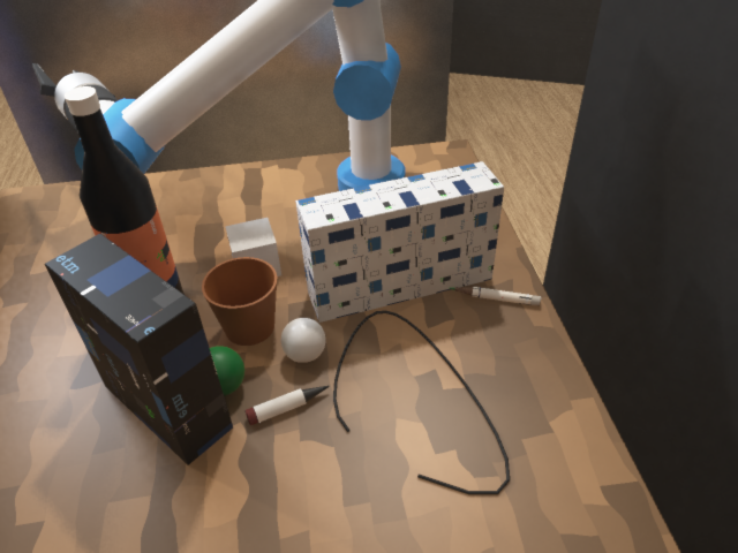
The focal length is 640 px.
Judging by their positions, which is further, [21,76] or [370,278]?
[21,76]

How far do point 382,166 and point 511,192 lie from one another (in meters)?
1.744

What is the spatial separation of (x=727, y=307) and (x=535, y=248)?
1.572 metres

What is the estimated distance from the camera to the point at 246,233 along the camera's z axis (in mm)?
860

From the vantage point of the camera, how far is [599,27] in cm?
103.4

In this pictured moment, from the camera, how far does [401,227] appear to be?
0.753m

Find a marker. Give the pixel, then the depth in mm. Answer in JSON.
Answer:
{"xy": [501, 295], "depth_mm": 824}

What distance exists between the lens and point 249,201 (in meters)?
1.016

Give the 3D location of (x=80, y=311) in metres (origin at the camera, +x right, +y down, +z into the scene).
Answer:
(-0.281, 0.034, 0.623)

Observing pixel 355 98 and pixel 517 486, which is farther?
pixel 355 98

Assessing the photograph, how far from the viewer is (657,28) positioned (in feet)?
2.865

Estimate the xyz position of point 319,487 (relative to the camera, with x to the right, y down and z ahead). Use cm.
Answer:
(-4.9, 21.3, 64.5)

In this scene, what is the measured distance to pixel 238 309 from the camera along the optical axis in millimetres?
728

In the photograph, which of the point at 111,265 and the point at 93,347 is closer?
the point at 111,265

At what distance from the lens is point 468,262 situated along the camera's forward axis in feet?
2.712

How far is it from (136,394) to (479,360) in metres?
0.384

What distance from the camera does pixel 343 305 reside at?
2.647 feet

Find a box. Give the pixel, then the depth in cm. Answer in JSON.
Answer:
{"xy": [144, 343], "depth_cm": 54.5}

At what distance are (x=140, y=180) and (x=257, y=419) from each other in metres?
0.296
